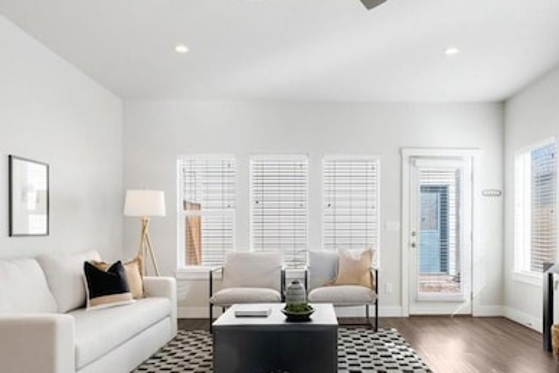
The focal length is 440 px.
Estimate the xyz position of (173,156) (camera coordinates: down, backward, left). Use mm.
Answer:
(-347, -5611, 1277)

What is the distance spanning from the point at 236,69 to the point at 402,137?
221cm

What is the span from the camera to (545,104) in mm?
4488

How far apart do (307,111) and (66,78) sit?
8.49ft

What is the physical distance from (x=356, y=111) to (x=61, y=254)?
142 inches

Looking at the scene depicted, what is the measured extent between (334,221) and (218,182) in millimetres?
1523

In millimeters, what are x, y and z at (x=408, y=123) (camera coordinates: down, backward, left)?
(-772, -5502, -1609)

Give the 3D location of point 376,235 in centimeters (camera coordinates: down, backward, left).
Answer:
(61, -538, -121)

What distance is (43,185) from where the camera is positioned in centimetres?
405

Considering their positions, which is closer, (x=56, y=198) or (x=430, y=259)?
(x=56, y=198)

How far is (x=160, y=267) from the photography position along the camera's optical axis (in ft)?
18.0

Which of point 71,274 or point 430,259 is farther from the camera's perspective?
point 430,259

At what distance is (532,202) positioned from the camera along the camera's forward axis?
482cm

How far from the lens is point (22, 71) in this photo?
3.81 m

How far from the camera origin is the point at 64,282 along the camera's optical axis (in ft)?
11.7

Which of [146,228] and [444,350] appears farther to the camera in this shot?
[146,228]

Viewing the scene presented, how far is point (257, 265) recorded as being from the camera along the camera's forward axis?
4.90 m

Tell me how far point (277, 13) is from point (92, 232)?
3.01 m

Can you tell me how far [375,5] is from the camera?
2.58m

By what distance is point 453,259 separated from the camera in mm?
5339

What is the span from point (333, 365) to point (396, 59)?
2.82 metres
